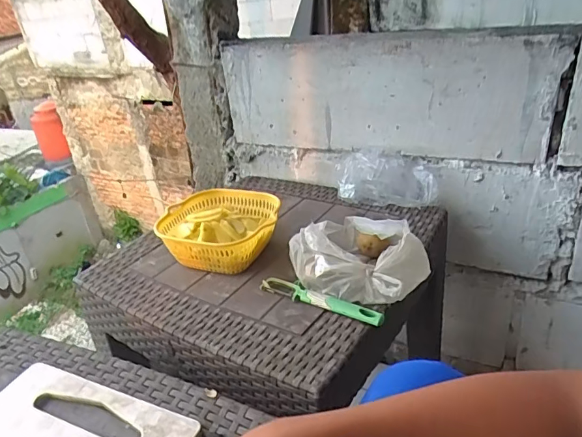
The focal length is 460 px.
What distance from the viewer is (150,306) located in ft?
2.07

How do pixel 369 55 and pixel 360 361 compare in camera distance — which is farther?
pixel 369 55

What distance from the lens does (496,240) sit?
851 mm

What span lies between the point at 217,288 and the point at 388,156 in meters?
0.41

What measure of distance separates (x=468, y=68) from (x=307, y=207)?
359mm

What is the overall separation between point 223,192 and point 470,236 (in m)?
0.47

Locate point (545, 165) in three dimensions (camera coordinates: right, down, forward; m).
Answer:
(0.423, -0.088, 0.761)

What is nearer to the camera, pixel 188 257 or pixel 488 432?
pixel 488 432

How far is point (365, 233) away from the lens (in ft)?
2.12

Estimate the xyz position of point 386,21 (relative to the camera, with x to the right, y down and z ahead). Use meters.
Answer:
(0.445, -0.919, 2.139)

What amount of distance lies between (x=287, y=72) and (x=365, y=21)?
155.3 cm

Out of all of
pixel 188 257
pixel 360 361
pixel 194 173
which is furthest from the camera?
pixel 194 173

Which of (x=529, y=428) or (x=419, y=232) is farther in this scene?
(x=419, y=232)

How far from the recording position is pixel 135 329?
2.076 ft

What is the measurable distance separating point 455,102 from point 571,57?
176 mm

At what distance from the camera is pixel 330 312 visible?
0.58 m

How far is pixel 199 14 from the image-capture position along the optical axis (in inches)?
37.02

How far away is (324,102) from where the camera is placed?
886 mm

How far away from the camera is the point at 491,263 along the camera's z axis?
87.8cm

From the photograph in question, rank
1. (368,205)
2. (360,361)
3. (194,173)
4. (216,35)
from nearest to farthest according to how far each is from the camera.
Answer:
(360,361) < (368,205) < (216,35) < (194,173)

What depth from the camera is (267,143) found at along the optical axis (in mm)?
995

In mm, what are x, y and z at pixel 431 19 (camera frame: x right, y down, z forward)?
(616, -875, 2011)

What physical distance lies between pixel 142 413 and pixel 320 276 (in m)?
0.26
